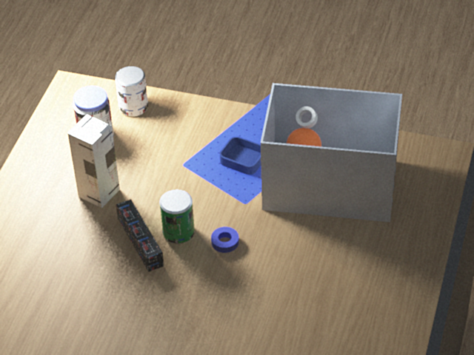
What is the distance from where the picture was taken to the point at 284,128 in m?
3.091

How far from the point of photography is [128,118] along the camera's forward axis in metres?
3.251

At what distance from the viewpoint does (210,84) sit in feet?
14.309

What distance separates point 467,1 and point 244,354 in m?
2.307

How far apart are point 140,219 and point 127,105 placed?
399mm

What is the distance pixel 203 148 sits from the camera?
3169 mm

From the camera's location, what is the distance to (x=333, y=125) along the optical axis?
3059 mm

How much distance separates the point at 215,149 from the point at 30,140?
1.514 feet

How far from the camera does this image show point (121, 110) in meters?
3.258

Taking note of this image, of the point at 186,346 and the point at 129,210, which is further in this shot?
the point at 129,210

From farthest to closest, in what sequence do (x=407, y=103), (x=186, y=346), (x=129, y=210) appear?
(x=407, y=103), (x=129, y=210), (x=186, y=346)

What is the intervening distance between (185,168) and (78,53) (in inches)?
58.89

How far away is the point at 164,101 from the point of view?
3.292 metres

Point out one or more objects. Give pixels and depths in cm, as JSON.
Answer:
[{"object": "can", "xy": [132, 91], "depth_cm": 319.0}, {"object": "tray", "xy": [241, 155], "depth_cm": 314.3}]

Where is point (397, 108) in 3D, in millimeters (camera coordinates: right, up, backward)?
(372, 161, -2988)

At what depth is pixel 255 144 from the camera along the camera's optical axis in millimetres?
3135

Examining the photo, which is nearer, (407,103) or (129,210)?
(129,210)

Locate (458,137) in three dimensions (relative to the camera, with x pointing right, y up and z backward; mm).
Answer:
(712, 130, -4150)
